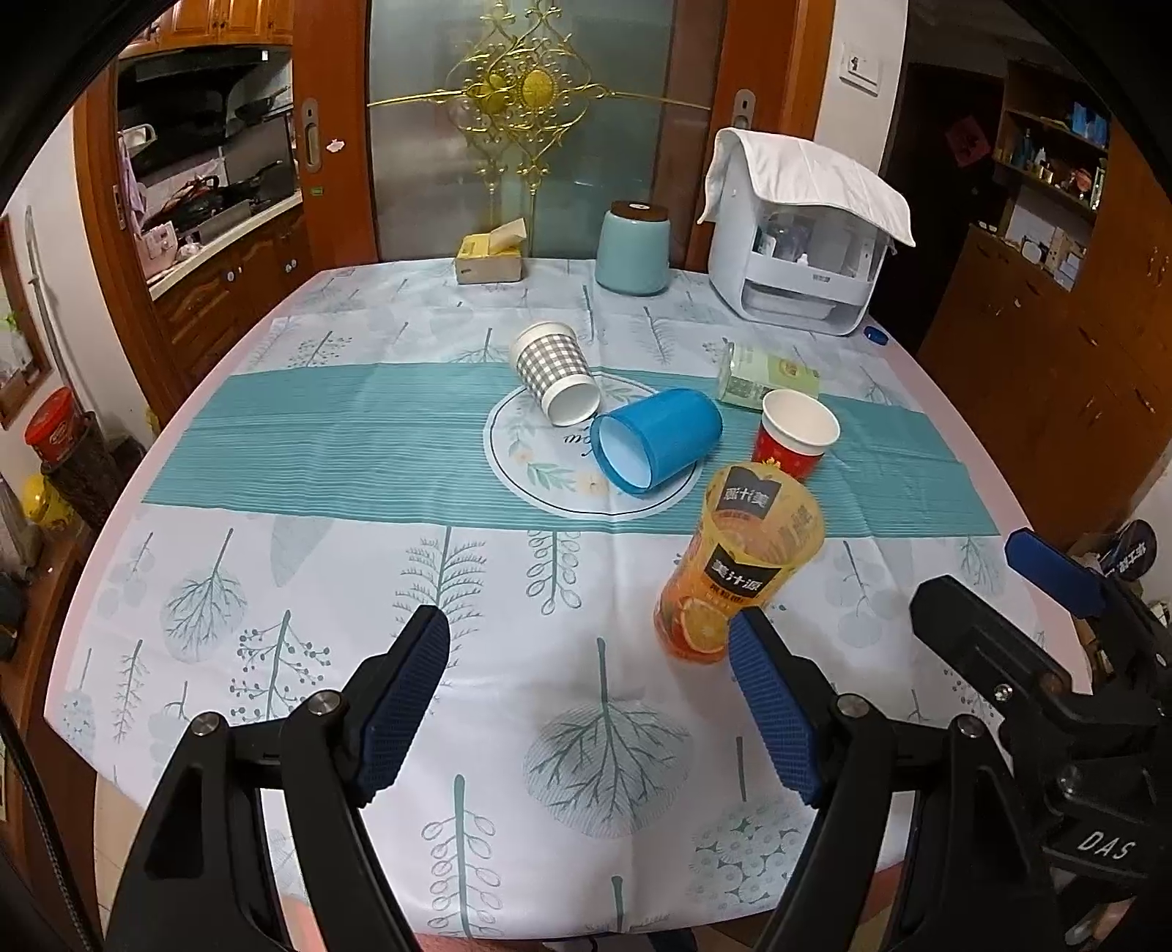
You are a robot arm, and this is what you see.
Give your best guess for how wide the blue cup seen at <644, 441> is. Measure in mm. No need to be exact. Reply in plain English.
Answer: Width-wise, the blue cup seen at <644, 441> comes in at 65 millimetres.
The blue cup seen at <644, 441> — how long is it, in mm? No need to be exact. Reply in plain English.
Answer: The overall length of the blue cup seen at <644, 441> works out to 113 millimetres.
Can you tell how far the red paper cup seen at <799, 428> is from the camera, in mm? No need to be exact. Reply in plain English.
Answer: The red paper cup seen at <799, 428> sits 342 millimetres from the camera.
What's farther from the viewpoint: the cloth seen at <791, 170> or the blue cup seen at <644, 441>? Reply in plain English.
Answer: Measured from the camera, the farther of the cloth seen at <791, 170> and the blue cup seen at <644, 441> is the cloth.
